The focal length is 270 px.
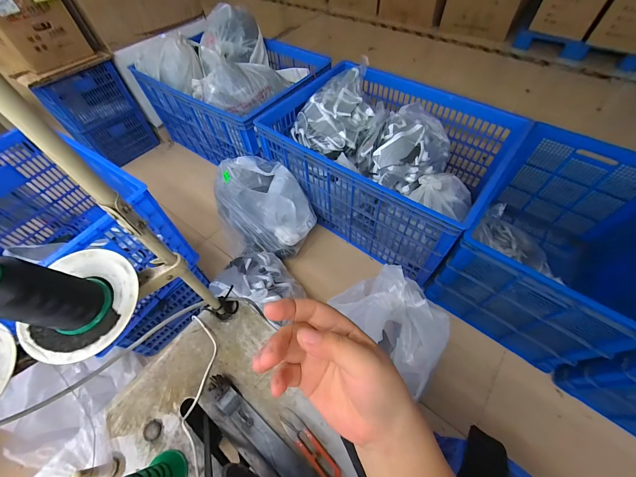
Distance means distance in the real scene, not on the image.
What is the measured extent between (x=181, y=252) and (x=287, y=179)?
0.57 m

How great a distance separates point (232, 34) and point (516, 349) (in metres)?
2.19

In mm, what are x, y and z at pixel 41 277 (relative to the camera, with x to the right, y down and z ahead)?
(-244, 34, 238)

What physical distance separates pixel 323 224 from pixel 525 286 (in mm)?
916

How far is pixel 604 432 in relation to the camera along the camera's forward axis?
1.03 meters

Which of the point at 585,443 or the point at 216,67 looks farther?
the point at 216,67

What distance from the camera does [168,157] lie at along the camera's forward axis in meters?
2.01

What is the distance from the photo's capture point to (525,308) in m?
0.95

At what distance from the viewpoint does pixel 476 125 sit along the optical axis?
1291 mm

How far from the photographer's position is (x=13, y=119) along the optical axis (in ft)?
0.58

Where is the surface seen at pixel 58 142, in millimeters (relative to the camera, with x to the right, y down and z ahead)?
(-193, -71, 201)

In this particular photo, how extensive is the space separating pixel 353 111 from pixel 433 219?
73.7cm

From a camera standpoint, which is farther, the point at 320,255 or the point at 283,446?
the point at 320,255

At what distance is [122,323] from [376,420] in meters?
0.28

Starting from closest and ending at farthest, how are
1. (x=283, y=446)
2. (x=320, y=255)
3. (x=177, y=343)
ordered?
(x=283, y=446)
(x=177, y=343)
(x=320, y=255)

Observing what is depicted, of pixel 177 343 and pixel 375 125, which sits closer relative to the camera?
pixel 177 343

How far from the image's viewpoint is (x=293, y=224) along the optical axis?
1.29m

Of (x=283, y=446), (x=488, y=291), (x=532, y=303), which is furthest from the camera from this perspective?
(x=488, y=291)

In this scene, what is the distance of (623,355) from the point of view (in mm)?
807

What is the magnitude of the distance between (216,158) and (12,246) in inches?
41.39

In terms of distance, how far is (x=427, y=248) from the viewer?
3.545 feet

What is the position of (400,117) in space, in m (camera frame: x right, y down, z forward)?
(0.374, -0.545, 1.211)

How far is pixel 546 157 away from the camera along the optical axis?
1.24 meters
